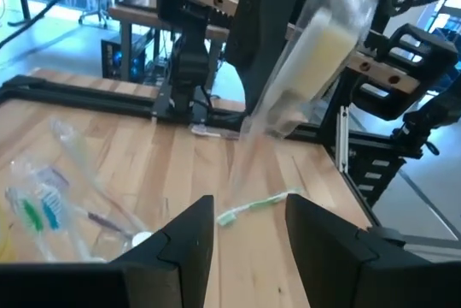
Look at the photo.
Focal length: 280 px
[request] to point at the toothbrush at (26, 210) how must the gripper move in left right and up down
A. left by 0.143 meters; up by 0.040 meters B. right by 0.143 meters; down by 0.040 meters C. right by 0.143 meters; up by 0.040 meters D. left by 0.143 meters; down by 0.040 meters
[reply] D
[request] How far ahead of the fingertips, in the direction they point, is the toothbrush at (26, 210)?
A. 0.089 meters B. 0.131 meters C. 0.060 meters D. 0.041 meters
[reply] C
